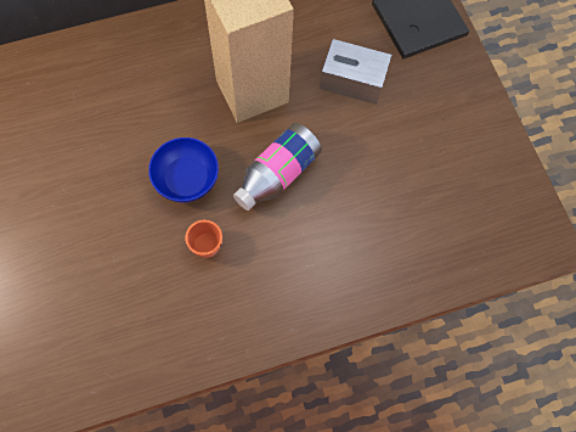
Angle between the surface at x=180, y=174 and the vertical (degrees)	90
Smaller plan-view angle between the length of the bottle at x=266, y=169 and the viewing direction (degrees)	38
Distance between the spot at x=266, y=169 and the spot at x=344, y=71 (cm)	20
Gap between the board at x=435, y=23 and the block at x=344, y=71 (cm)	4
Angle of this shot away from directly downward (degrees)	20
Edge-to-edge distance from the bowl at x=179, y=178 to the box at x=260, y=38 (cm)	7
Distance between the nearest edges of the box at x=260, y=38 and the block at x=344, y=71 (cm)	5
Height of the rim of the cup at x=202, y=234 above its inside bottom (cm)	3
